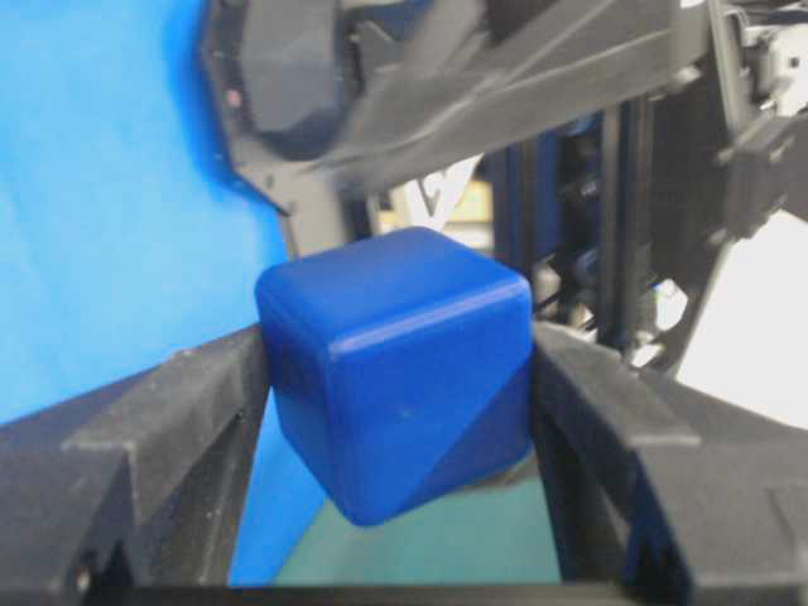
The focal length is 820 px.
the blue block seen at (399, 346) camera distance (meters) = 0.127
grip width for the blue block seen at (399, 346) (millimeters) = 49
